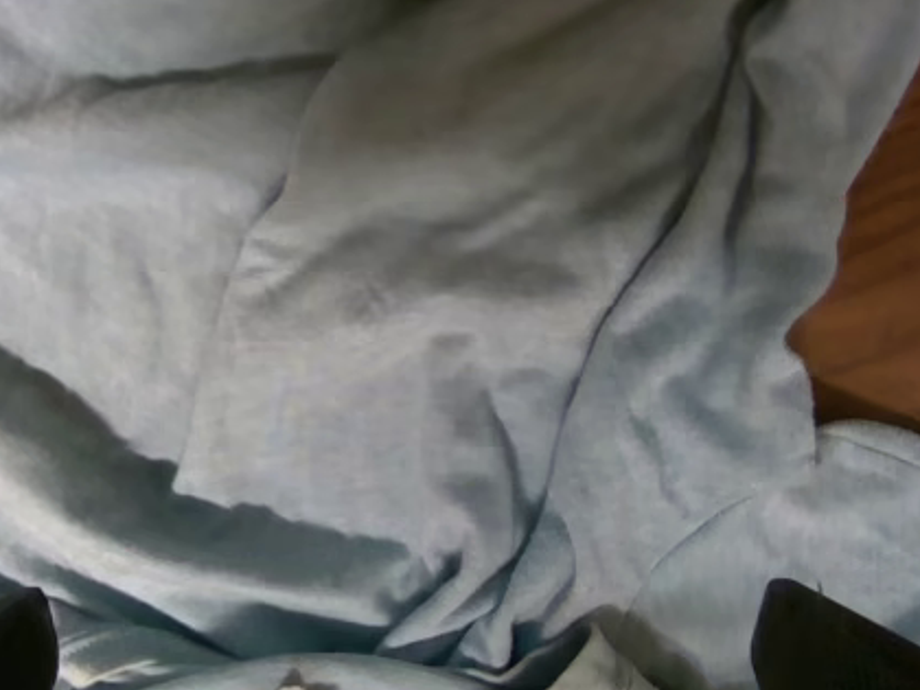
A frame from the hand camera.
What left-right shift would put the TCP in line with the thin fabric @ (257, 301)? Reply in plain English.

0.039 m to the left, approximately.

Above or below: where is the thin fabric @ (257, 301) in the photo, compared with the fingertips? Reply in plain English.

In the photo, the thin fabric @ (257, 301) is above the fingertips.

